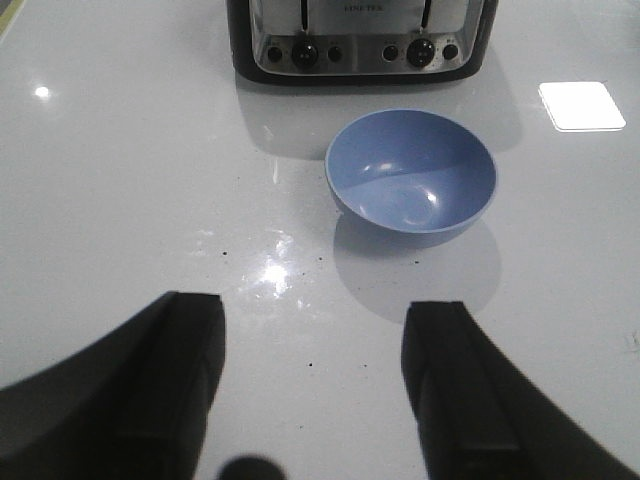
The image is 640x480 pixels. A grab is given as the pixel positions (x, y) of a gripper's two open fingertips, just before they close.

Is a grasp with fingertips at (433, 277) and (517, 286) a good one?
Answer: No

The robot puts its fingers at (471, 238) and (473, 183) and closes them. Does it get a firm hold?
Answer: No

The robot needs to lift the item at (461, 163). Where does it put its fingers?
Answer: [[435, 205], [510, 214]]

